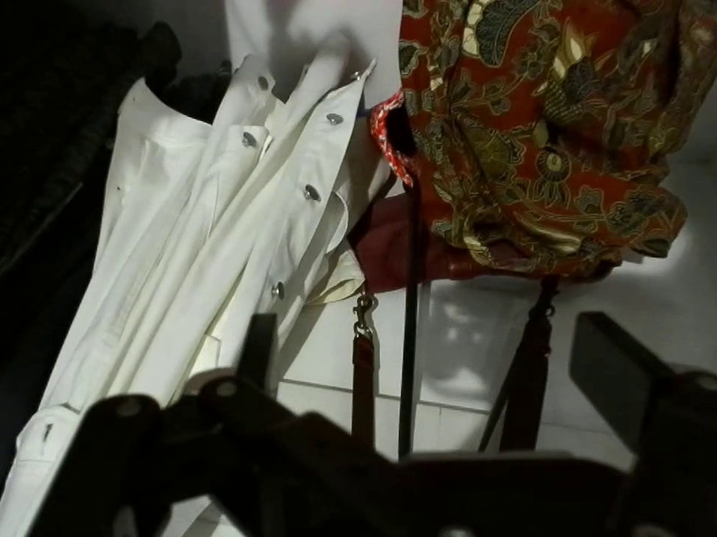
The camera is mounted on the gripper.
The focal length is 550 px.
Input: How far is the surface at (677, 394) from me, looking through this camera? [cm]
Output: 11.5 centimeters
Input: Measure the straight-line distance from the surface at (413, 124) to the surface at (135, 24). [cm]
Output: 52.9 centimeters
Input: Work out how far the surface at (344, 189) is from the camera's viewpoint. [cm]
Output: 55.7 centimeters
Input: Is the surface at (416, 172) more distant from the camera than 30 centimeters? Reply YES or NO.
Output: YES
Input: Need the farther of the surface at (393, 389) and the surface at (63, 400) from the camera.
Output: the surface at (393, 389)
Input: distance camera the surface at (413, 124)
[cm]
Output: 54.0 centimeters
